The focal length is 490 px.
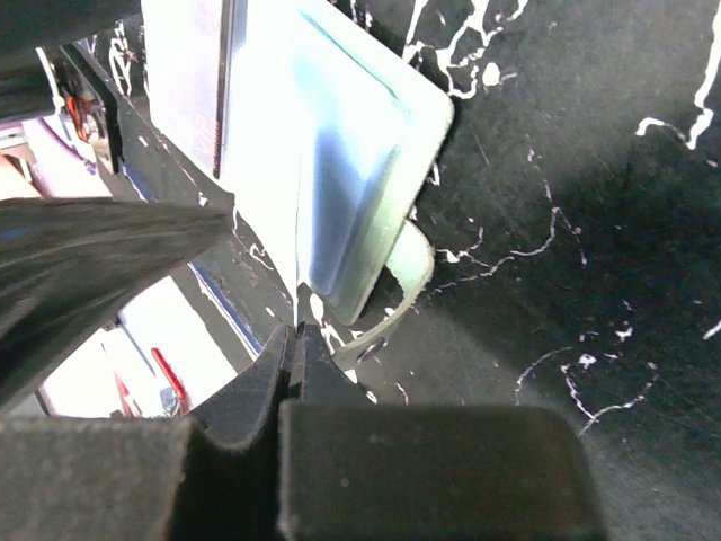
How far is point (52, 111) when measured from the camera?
1.213 ft

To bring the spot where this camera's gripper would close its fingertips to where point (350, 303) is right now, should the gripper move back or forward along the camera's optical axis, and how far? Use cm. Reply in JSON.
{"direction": "forward", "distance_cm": 3.9}

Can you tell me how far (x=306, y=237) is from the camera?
18.5 cm

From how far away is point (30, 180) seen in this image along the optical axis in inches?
28.38

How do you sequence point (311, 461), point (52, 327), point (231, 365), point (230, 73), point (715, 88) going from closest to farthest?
point (311, 461)
point (715, 88)
point (52, 327)
point (230, 73)
point (231, 365)

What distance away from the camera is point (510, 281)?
13.4 cm

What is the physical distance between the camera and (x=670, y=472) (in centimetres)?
12.1

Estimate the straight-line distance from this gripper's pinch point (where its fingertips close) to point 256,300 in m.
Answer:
0.128

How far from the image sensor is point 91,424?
0.031 m

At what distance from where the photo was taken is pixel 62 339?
4.25 inches

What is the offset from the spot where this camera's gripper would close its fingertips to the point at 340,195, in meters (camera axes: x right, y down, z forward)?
(0.013, -0.044, 0.012)

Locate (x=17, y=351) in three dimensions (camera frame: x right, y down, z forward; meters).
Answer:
(-0.078, 0.018, 0.105)

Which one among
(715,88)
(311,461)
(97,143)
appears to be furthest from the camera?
(97,143)

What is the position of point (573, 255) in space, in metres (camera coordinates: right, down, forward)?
(0.049, -0.004, 0.118)

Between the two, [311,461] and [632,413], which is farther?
[632,413]

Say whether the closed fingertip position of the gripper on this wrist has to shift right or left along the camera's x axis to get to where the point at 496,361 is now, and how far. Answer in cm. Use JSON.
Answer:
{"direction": "right", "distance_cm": 6.0}

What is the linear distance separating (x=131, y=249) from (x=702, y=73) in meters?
0.111

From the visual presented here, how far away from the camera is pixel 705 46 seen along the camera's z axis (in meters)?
0.086

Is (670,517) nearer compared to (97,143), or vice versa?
(670,517)

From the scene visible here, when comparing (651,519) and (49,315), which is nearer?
(49,315)

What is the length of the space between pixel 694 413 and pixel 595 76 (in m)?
0.075

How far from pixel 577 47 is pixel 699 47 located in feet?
0.067

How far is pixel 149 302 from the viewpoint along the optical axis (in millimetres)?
474

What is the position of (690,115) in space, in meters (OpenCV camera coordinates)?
(0.058, -0.027, 0.091)

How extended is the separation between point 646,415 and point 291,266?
13.2 cm

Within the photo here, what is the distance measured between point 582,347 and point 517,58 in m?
0.071
